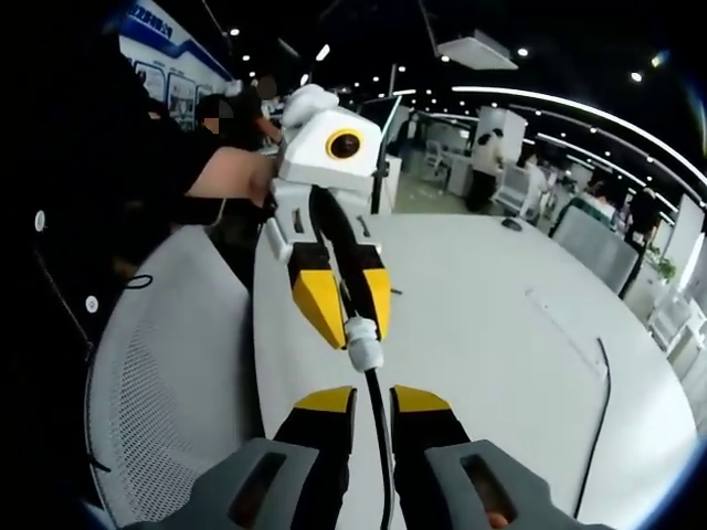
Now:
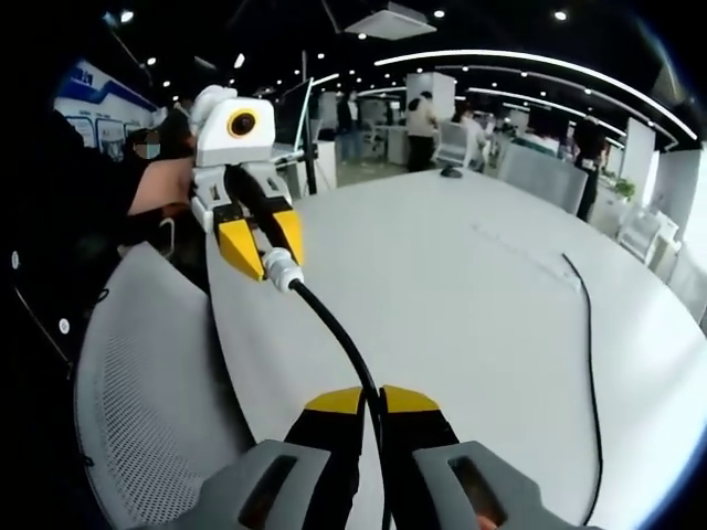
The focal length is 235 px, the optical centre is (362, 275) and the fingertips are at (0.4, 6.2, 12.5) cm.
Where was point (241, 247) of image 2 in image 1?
[322, 305]
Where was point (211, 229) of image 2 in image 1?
[286, 262]
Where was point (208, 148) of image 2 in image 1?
[297, 161]
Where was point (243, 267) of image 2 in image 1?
[320, 327]
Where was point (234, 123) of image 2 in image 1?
[335, 142]
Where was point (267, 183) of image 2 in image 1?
[358, 224]
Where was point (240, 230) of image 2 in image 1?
[324, 283]
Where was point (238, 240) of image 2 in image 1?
[320, 295]
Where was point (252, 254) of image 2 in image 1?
[335, 319]
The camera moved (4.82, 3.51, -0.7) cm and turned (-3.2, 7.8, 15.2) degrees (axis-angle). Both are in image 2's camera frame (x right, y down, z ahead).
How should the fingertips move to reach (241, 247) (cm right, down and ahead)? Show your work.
Same point in image 1: (322, 305)
Lens distortion: too large to triangulate
Depth: about 14.6 cm
Right of the camera: about -8.3 cm
Down from the camera: about -1.9 cm
Offset = (right, down, depth) - fingertips = (-8.3, -1.9, 14.6) - (0.4, 6.2, 12.5) = (-8.7, -8.1, 2.1) cm
Would the fingertips close on that exact spot? no
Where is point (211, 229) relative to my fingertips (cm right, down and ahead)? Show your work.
Same point in image 1: (286, 262)
Lens distortion: too large to triangulate
Depth: about 15.5 cm
Right of the camera: about -11.9 cm
Down from the camera: about -3.6 cm
Offset = (right, down, depth) - fingertips = (-11.9, -3.6, 15.5) - (0.4, 6.2, 12.5) = (-12.3, -9.8, 3.0) cm
Would the fingertips close on that exact spot? no
